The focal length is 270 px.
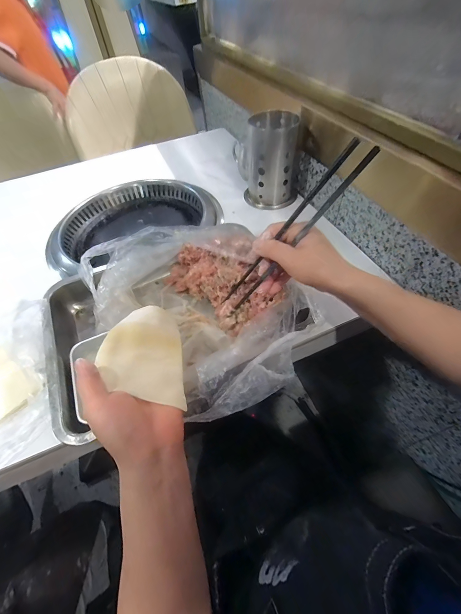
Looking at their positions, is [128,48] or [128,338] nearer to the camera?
[128,338]

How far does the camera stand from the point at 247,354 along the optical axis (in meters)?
0.315

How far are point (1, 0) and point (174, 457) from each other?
110.4 cm

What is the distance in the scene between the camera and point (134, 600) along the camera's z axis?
0.203 meters

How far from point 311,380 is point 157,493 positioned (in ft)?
3.185

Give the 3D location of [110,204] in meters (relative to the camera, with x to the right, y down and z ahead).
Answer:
(-0.300, -0.256, 0.675)

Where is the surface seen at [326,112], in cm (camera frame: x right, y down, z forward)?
(16.5, -33.7, 46.6)

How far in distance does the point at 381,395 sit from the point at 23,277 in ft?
2.696

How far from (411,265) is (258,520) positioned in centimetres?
47.2

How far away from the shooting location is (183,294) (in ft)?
1.503

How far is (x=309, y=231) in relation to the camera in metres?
0.296

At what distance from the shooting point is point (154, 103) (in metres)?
1.001

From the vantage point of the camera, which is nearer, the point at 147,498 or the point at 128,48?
the point at 147,498

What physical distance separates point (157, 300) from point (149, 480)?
0.290 m

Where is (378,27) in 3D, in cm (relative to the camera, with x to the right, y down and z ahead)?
(20.3, -38.3, 36.8)

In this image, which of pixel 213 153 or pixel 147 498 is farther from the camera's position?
pixel 213 153

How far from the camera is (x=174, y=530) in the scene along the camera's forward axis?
21.7 centimetres

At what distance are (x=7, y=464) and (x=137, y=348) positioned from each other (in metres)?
0.223

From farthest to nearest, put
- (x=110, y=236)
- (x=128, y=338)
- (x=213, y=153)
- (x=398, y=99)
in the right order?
(x=213, y=153) > (x=110, y=236) > (x=398, y=99) > (x=128, y=338)

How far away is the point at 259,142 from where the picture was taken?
51.2 centimetres

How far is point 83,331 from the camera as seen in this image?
1.390 ft

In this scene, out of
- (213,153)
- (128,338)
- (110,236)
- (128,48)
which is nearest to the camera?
(128,338)

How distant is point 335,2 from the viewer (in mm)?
410
